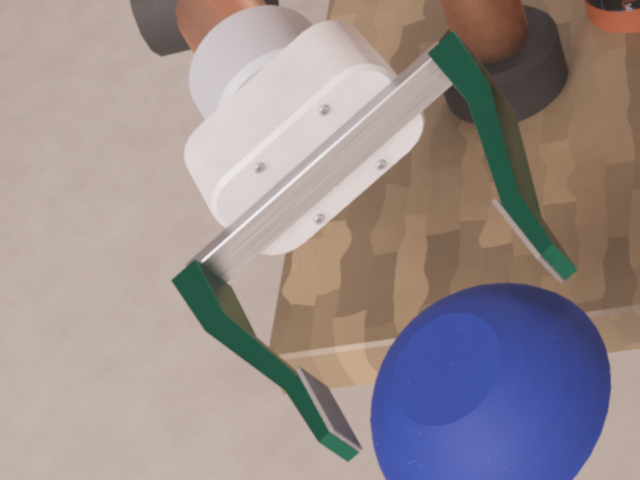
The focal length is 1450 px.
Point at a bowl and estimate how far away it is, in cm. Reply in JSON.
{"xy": [492, 389], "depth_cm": 46.2}
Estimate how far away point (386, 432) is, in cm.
48.6
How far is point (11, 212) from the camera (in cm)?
202.6
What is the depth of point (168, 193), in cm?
193.9
